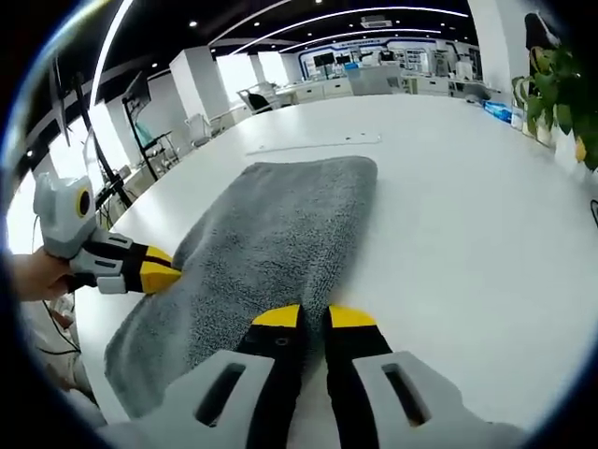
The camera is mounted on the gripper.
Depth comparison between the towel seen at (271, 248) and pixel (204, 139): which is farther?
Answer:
pixel (204, 139)
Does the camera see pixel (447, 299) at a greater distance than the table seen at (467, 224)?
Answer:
No.
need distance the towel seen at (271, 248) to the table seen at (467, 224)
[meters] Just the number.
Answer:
0.173
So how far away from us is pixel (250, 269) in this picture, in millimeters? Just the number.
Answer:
137
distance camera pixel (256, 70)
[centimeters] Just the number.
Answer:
481.4
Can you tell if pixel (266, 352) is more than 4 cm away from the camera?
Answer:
Yes.
